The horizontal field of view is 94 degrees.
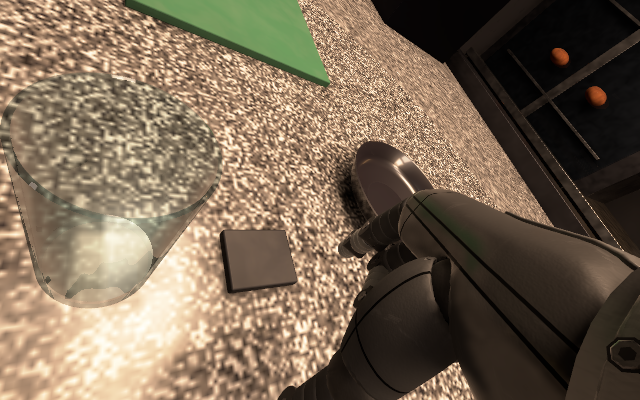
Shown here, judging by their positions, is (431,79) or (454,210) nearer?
(454,210)

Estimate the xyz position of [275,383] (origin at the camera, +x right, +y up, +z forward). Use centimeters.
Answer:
(-3.2, -13.1, 21.4)

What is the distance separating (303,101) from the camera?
1.410 ft

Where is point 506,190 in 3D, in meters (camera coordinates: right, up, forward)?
(0.499, 0.025, 0.806)

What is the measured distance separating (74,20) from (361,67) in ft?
1.61

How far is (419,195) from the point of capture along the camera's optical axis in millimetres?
110

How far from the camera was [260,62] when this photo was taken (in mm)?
416

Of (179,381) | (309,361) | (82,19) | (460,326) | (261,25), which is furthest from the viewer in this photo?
(261,25)

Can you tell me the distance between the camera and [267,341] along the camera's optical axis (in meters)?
0.23

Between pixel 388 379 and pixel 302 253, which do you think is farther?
pixel 302 253

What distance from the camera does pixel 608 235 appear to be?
1649 millimetres

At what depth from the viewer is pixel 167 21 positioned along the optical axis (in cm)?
34.0

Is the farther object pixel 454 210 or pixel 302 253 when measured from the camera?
pixel 302 253

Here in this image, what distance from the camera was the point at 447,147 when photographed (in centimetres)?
70.0

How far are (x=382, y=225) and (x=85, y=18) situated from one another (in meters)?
0.34

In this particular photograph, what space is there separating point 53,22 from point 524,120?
7.845 feet

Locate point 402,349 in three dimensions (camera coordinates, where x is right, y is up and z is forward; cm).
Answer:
(1.9, -3.5, 7.1)

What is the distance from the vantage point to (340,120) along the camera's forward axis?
1.526 ft

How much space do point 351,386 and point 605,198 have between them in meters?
2.73

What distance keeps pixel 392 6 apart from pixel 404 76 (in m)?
0.31

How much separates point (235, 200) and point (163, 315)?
0.11 meters

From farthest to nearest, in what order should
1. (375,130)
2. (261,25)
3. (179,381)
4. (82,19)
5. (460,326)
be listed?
(375,130), (261,25), (82,19), (179,381), (460,326)

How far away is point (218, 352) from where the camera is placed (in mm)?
203
